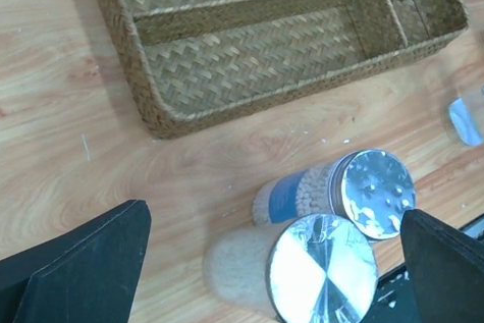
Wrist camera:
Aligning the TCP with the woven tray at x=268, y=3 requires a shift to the left.
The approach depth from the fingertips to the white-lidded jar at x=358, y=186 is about 3.0 inches.
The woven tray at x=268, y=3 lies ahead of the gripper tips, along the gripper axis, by 11.0 inches.
